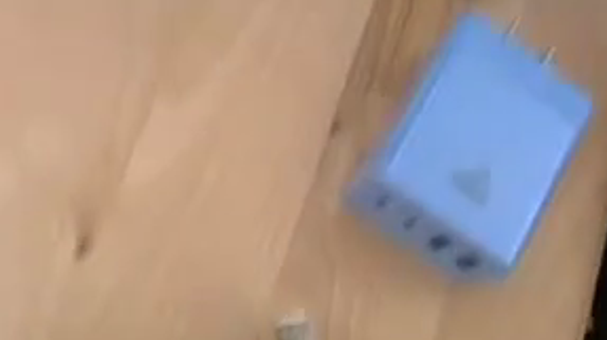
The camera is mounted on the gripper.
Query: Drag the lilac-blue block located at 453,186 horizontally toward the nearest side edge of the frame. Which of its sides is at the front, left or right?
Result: right
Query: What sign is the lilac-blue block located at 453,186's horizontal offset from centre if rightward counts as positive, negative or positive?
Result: positive
